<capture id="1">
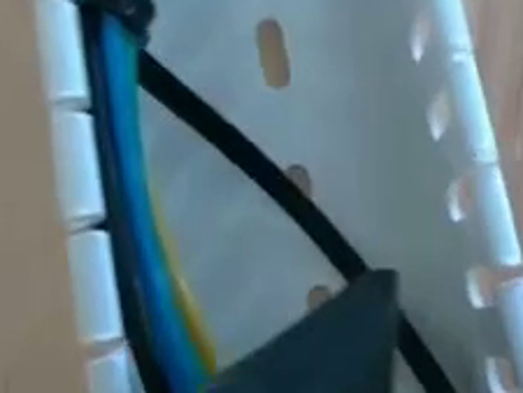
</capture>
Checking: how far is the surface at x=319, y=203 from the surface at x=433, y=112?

1.1 in

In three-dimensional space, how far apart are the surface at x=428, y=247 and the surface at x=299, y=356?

2.5 in

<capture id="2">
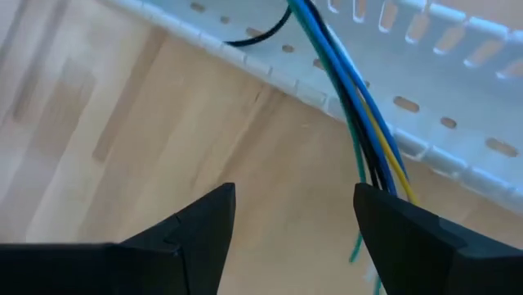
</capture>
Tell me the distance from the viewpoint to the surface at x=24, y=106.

9.2 in

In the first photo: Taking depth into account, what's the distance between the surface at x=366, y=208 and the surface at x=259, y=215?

0.7 in

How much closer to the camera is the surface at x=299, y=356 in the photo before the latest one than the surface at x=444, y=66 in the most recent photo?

2.5 in

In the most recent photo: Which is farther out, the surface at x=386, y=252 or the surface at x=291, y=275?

the surface at x=291, y=275

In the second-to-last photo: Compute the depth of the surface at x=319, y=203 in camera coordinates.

5.4 in

